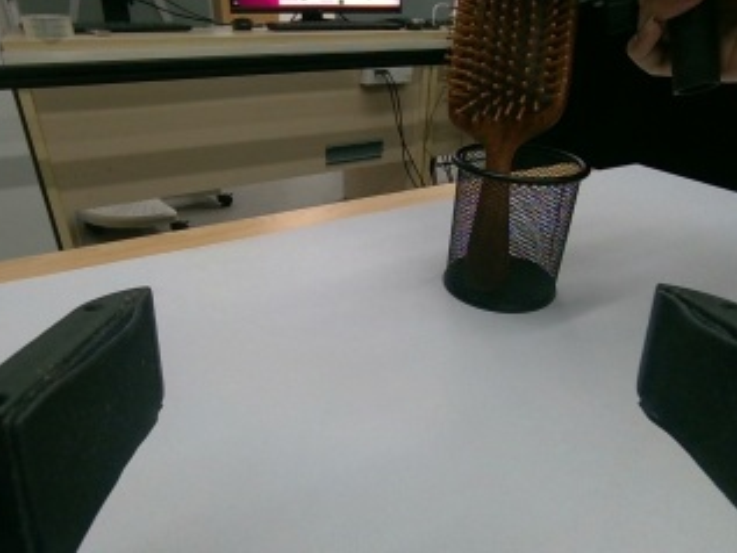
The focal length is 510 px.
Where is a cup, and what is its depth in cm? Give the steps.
Pixel: (512, 207)
Endpoints: (451, 223), (567, 232)
Apparent size = sqrt((567 - 451)^2 + (232 - 223)^2) = 116 px
Physical size: about 7.6 cm
Depth = focal length * physical size / apparent size = 510 * 7.6 / 116 = 33.4 cm
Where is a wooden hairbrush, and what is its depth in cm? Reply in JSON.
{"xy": [512, 29], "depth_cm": 32.3}
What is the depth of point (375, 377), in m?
0.288
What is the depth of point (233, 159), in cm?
146.7
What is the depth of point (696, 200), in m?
0.548
